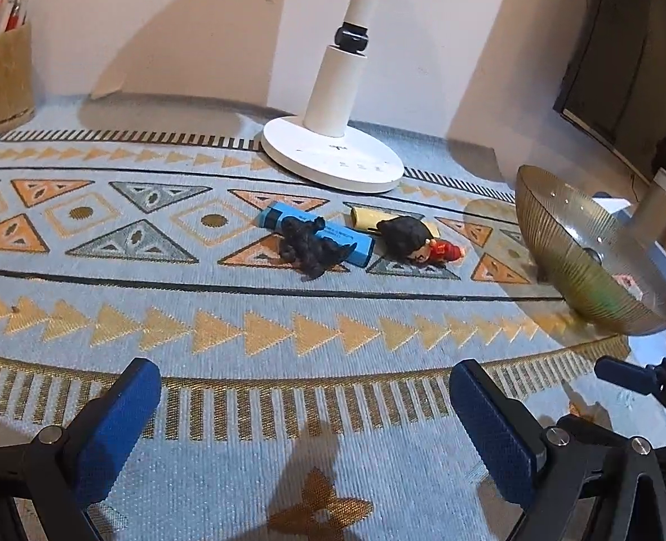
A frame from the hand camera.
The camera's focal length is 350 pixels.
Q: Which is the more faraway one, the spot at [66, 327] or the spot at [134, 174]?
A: The spot at [134, 174].
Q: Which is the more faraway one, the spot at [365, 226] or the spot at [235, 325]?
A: The spot at [365, 226].
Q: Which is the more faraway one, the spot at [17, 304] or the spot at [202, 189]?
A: The spot at [202, 189].
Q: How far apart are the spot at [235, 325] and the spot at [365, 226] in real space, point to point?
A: 5.4 inches.
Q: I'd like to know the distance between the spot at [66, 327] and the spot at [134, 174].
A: 6.2 inches.
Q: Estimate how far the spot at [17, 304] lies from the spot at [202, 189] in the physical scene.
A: 6.5 inches.
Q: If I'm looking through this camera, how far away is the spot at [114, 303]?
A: 6.2 inches.
